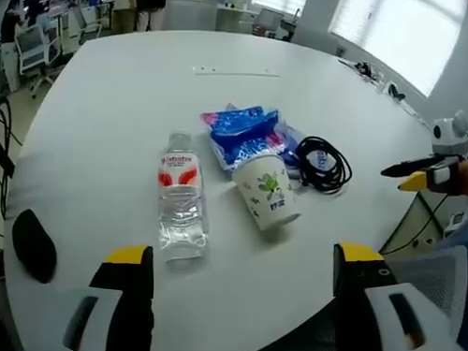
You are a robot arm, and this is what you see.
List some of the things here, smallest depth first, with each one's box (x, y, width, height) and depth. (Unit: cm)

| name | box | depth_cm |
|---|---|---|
| clear plastic water bottle | [158, 132, 51, 128] | 18.8 |
| white paper cup | [232, 155, 68, 76] | 22.7 |
| blue plastic package | [201, 107, 84, 63] | 29.2 |
| coiled black cable | [295, 136, 57, 59] | 31.4 |
| office chair | [252, 8, 32, 29] | 254.6 |

